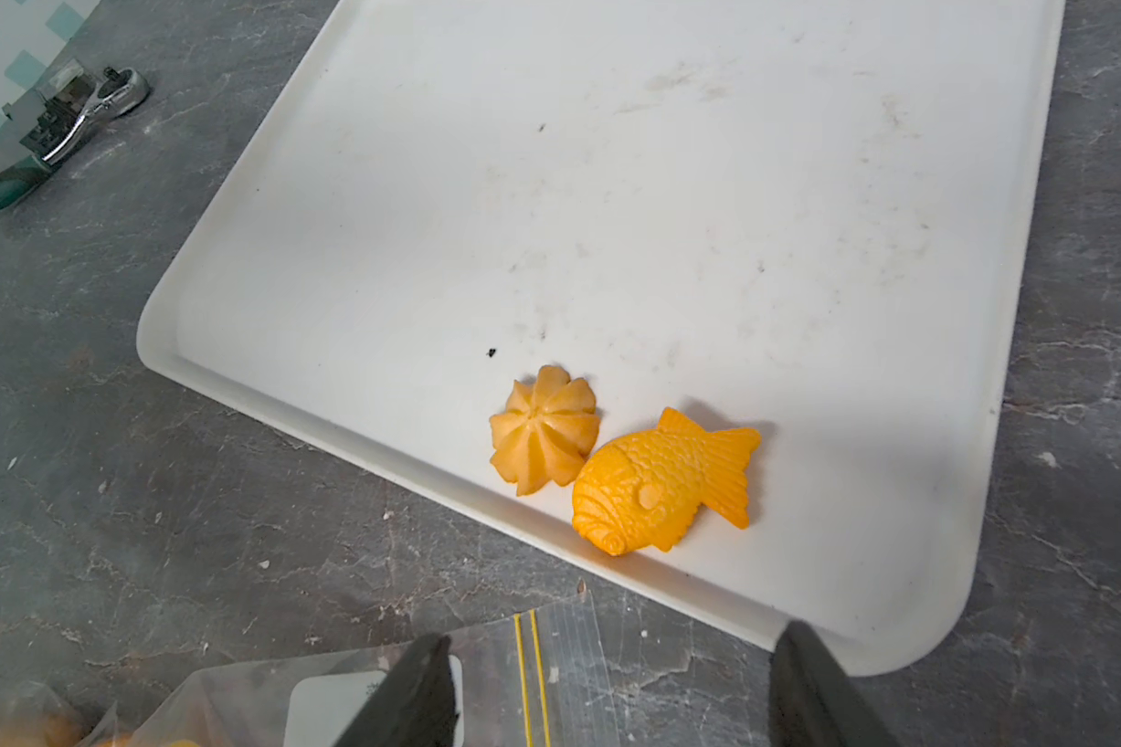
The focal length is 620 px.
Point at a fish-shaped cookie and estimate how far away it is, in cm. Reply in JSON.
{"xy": [669, 468], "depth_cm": 19.5}
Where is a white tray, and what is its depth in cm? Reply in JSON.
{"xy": [662, 163], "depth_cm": 26.6}
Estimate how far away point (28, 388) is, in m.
0.35
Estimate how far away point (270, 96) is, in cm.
39.9
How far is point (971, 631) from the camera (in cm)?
16.8
